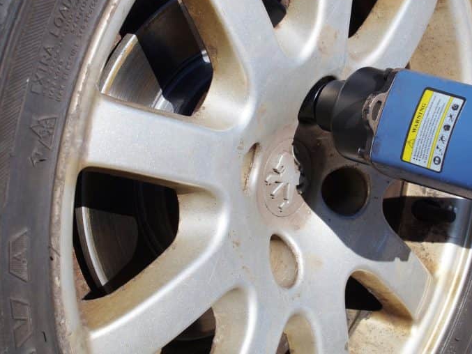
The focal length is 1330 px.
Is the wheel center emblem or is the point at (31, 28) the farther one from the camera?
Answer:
wheel center emblem
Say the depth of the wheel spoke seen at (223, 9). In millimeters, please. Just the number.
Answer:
924
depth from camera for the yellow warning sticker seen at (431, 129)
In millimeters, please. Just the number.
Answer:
956
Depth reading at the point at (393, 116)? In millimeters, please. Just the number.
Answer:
971
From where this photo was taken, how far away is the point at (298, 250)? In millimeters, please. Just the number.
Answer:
1011
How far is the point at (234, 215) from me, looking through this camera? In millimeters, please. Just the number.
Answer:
943
